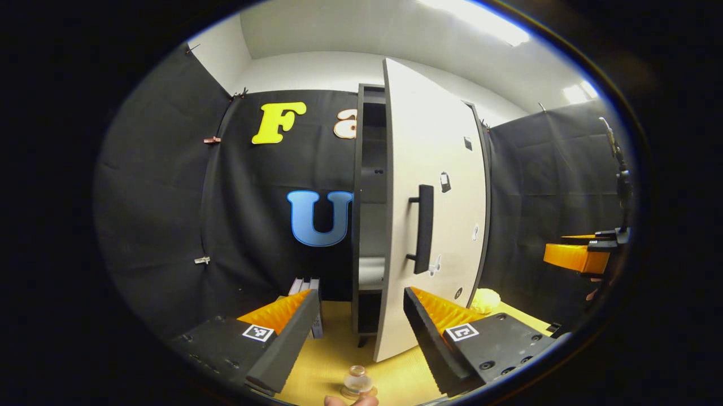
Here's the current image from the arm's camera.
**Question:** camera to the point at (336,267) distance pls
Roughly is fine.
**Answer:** The depth is 86 centimeters.

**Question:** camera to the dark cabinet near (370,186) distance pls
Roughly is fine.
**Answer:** The depth is 72 centimeters.

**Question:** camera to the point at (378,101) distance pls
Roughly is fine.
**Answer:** The depth is 44 centimeters.

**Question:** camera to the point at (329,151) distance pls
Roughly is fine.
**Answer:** The depth is 88 centimeters.

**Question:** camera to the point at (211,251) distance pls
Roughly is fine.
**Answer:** The depth is 70 centimeters.

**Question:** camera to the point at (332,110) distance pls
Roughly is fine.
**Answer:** The depth is 90 centimeters.

